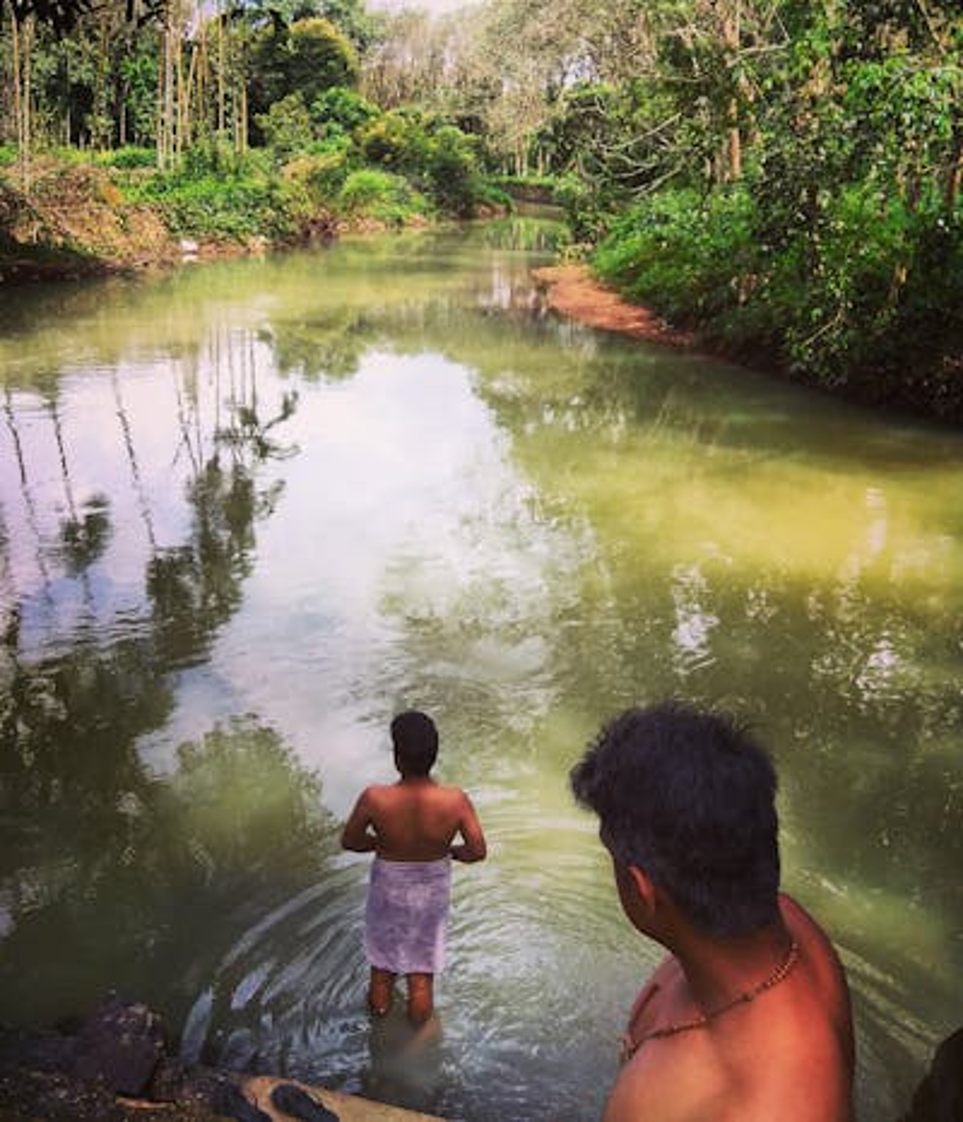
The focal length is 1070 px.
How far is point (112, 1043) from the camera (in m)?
2.979
